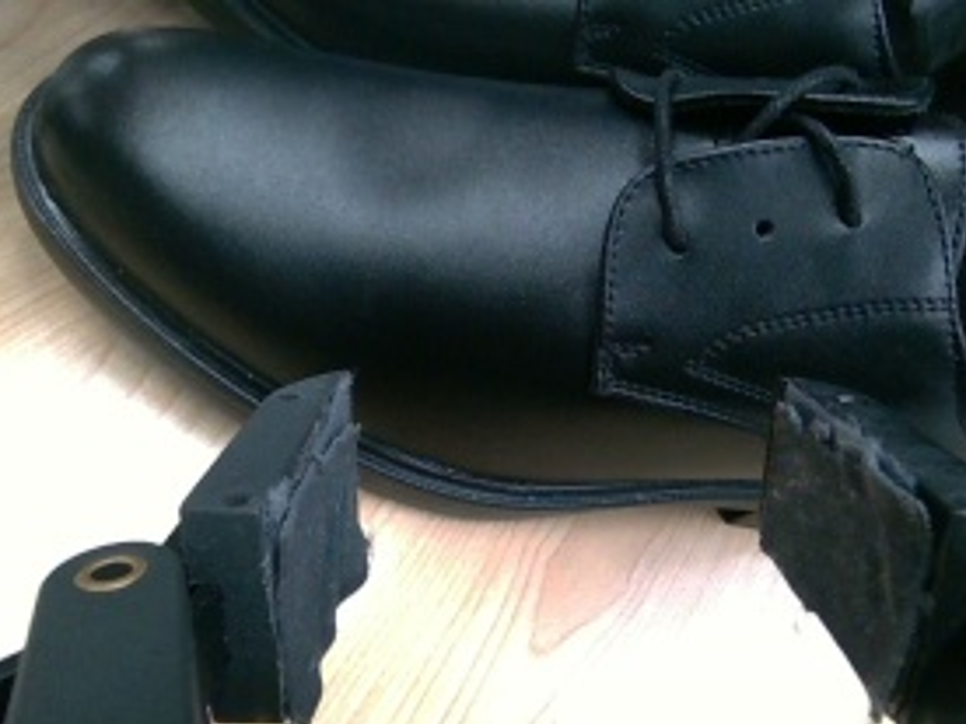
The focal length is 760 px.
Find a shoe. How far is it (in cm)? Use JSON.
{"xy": [572, 267], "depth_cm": 15.7}
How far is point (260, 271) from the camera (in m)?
0.159
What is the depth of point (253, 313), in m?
0.163
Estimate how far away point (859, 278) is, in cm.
15.4
